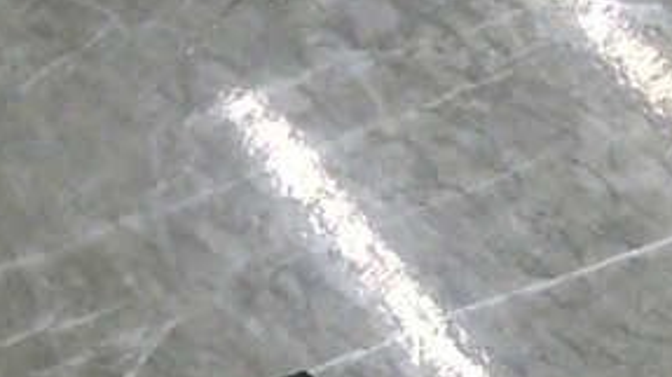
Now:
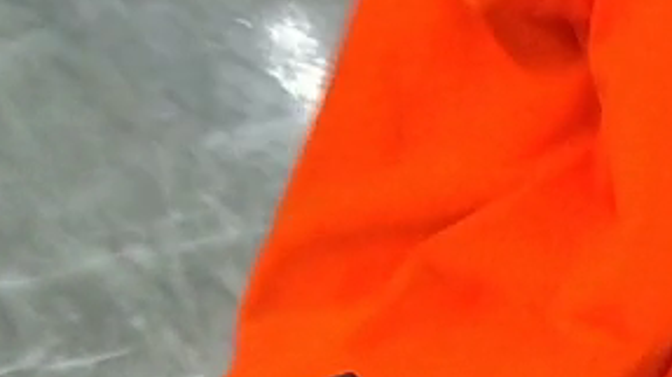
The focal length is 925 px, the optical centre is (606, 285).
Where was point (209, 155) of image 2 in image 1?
[188, 133]
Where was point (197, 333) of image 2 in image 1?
[177, 282]
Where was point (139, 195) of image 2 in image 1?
[134, 173]
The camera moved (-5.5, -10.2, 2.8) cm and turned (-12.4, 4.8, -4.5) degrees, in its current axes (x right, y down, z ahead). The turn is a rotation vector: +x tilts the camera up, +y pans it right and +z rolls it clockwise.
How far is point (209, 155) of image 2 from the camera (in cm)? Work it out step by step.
In image 1: (188, 133)
Lens distortion: small
Corrected for the turn = (188, 133) rotated by (12.4, -4.8, 4.5) degrees = (81, -136)
Parallax in y = -136 - 155 = -291 px
Pixels from centre = -136 - 285 = -421 px
Depth = (focal length × move down - pixels from centre × move ahead) / parallax = (925 × (-10.2) - (-421) × 2.8) / (-291) = (-9435 - (-1178.8)) / (-291) = -8256.2 / (-291) = 28.4 cm
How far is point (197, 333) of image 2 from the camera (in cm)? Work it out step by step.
In image 1: (177, 282)
Lens distortion: small
Corrected for the turn = (177, 282) rotated by (12.4, -4.8, 4.5) degrees = (74, 34)
Parallax in y = 34 - 333 = -299 px
Pixels from centre = 34 - 285 = -251 px
Depth = (focal length × move down - pixels from centre × move ahead) / parallax = (925 × (-10.2) - (-251) × 2.8) / (-299) = (-9435 - (-702.8)) / (-299) = -8732.2 / (-299) = 29.2 cm
